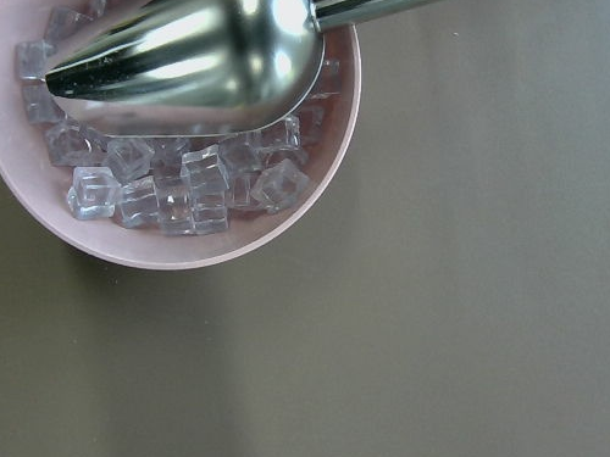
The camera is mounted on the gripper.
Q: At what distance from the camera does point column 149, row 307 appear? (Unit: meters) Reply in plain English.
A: Looking through the camera, point column 149, row 307 is about 0.382 meters away.
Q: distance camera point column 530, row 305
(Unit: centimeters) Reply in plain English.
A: Point column 530, row 305 sits 38.8 centimeters from the camera.
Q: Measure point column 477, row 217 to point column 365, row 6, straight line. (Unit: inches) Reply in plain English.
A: Measured point to point, point column 477, row 217 and point column 365, row 6 are 7.0 inches apart.
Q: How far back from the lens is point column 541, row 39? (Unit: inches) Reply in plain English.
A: Point column 541, row 39 is at a depth of 15.2 inches.
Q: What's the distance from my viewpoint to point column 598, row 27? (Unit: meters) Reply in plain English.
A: Seen from the camera, point column 598, row 27 lies at a depth of 0.386 meters.
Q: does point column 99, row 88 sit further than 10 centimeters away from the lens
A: yep
